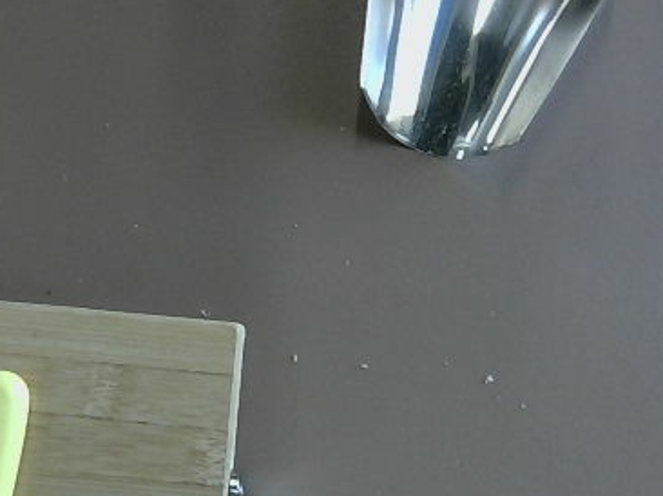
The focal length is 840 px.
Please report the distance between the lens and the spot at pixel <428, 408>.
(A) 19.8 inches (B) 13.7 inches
B
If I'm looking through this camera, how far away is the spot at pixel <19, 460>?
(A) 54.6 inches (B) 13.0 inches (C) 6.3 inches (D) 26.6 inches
B
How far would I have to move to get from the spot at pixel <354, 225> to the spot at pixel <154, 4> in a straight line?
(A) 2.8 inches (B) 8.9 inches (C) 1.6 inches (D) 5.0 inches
D
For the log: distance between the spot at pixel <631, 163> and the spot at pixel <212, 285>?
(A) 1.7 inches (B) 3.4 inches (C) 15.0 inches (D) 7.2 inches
D
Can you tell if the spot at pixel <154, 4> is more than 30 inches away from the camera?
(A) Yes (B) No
B
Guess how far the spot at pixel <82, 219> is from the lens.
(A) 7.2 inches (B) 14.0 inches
B
